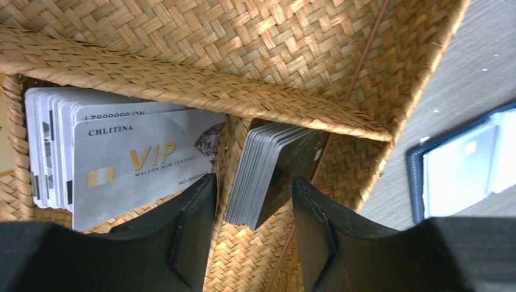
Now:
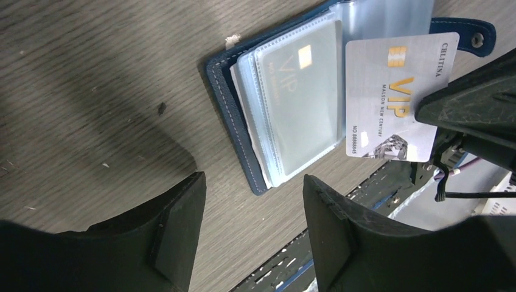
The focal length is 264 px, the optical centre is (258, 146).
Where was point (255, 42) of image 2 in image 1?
[439, 142]
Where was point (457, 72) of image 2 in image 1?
out of view
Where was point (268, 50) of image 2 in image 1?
[448, 147]
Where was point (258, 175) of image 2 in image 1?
[421, 212]
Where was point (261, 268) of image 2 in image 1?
hidden
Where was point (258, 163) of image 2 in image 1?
[423, 206]
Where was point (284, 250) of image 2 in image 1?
hidden
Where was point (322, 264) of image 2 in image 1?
on the gripper
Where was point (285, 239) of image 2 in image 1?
hidden
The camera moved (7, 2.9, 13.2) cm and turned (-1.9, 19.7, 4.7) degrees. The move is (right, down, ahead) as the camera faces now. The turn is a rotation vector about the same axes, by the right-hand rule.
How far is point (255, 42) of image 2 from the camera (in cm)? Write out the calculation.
In image 1: (439, 142)
Lens distortion: small
With the camera's turn undone = (439, 142) rotated by (1.9, -19.7, -4.7) degrees = (327, 125)
Parallax in y = 125 − 42 = 83 px
Pixels from centre = 125 − 146 = -21 px
Depth = (focal length × move down − pixels from centre × move ahead) / parallax = (264 × 2.9 − (-21) × 13.2) / 83 = (765.6 − (-277.2)) / 83 = 1042.8 / 83 = 12.6 cm
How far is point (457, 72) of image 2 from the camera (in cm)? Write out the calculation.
In image 1: out of view, so can't triangulate
Depth by eye ≈ 26.3 cm
